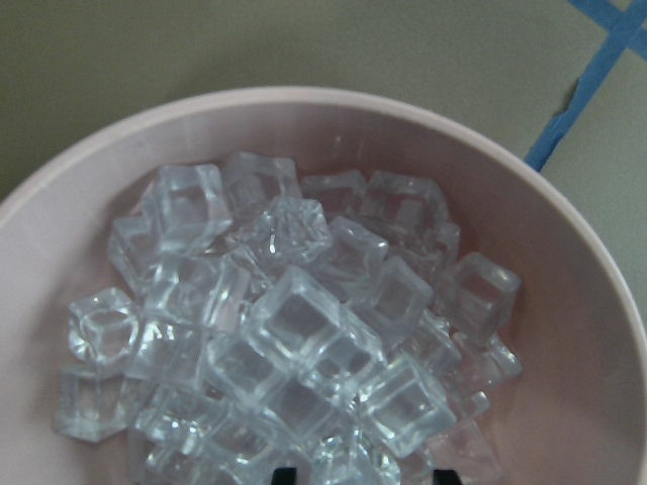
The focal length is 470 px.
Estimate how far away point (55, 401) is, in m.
0.167
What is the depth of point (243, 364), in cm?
15.4
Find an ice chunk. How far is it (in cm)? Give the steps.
Position in the image: (402, 404)
Edge pixels: (372, 434), (436, 381)
Span in the image = √((436 − 372)² + (434 − 381)²) = 83 px
Actual span ≈ 2.9 cm
Distance = focal length × actual span / span in the image = 470 × 2.9 / 83 = 16.4 cm
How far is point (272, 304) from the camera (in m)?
0.155
